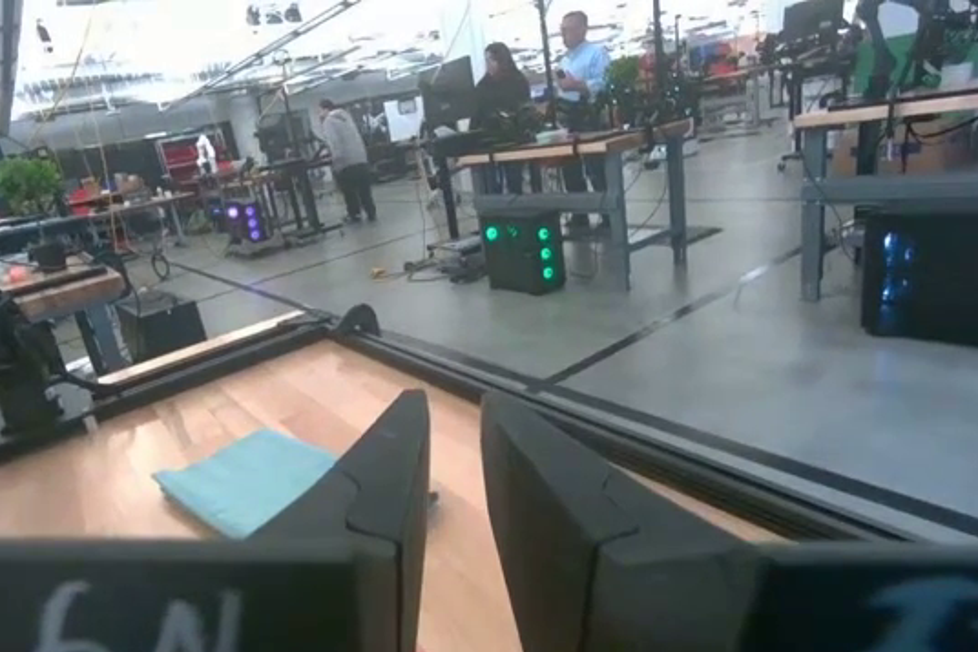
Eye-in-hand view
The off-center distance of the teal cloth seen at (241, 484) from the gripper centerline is 0.140 meters to the left.
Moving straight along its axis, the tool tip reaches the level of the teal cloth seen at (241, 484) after 0.302 meters.
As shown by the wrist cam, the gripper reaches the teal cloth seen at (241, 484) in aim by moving down.
